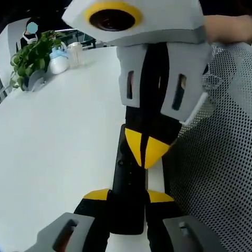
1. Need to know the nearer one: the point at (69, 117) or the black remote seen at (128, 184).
The black remote seen at (128, 184)
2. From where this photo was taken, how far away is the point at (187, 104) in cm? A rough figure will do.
7 cm
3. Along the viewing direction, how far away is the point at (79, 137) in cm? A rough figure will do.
18 cm
